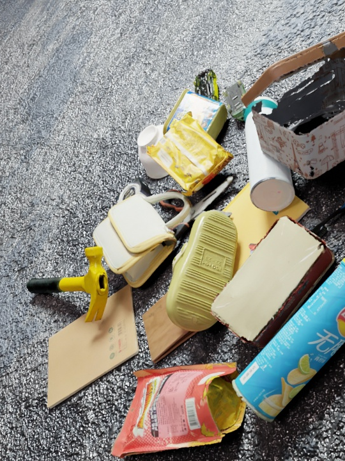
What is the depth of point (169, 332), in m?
0.915
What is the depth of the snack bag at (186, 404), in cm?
80.8
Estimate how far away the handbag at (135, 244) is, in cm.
103.0
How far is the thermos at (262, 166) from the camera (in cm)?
94.1
